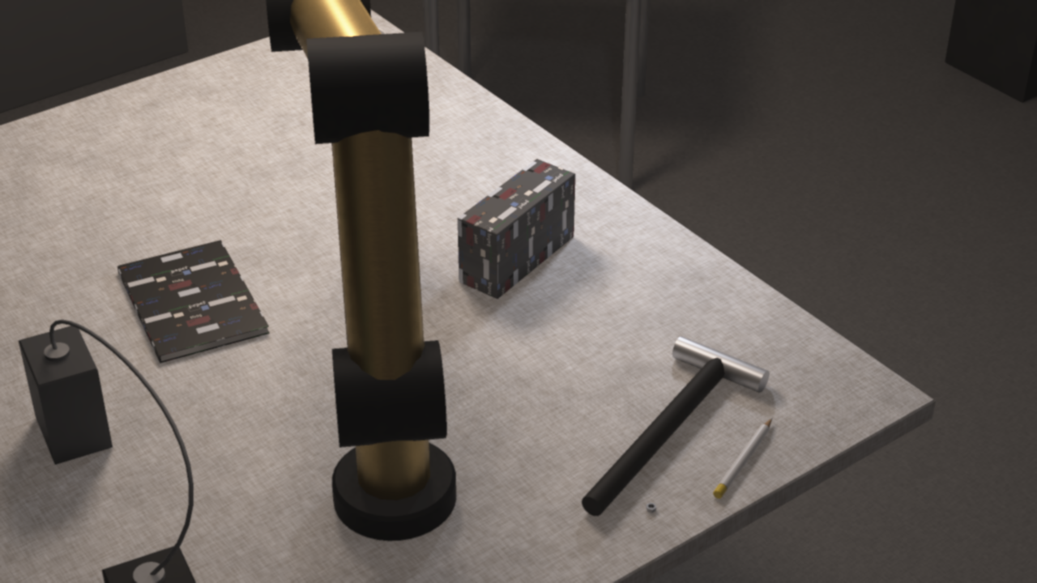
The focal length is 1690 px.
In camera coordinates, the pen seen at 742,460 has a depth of 1.8 m.
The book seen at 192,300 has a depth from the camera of 2.0 m.
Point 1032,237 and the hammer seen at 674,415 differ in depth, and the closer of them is the hammer seen at 674,415.
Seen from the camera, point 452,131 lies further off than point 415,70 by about 0.8 m.
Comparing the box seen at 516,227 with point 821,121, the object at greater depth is point 821,121.
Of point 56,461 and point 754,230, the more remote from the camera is point 754,230.
